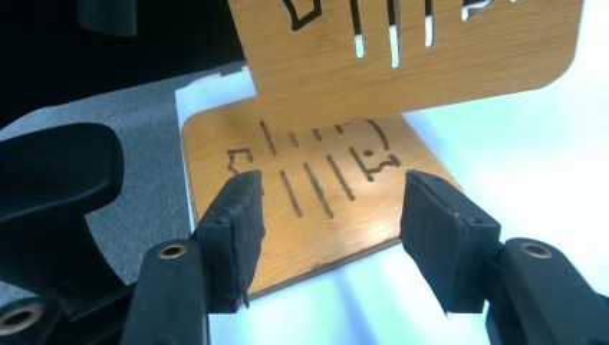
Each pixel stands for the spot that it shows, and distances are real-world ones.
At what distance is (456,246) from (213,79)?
25.0cm

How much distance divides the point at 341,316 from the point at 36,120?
1.570m

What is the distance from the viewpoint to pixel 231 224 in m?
0.073

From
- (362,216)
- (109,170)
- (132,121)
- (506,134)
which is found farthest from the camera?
(132,121)

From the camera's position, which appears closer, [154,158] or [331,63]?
[331,63]

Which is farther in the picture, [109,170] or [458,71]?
[109,170]

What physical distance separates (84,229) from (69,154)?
79 millimetres

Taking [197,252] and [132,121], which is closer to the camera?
[197,252]

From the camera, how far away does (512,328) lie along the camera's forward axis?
0.063 m

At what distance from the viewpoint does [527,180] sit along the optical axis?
0.177 metres

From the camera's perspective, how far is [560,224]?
0.522ft

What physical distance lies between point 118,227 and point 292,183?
925mm

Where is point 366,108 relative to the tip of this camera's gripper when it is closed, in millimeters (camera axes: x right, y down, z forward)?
(22, -38, 42)

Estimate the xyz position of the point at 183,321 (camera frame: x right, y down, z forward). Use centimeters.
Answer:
(-1.9, 2.4, 4.9)

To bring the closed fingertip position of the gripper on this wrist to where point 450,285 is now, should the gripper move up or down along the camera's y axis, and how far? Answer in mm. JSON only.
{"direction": "down", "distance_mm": 20}

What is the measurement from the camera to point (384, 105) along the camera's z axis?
153 millimetres

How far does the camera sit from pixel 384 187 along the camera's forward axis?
17.1 cm

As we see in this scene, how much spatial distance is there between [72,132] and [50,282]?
15.1 centimetres

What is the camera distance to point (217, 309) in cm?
7.6

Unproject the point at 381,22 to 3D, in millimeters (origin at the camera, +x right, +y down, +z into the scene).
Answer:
(33, -65, 135)

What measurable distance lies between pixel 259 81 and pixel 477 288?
0.124m

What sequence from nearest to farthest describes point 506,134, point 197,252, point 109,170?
point 197,252, point 506,134, point 109,170

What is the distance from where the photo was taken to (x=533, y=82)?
13.9cm

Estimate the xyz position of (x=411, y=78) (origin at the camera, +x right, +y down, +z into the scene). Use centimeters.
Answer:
(5.0, -4.4, 14.5)

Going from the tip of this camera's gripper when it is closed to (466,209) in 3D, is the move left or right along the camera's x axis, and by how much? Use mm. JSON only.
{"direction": "right", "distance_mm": 31}

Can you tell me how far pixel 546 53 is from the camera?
13.3 cm

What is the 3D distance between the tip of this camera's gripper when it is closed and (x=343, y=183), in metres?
0.064
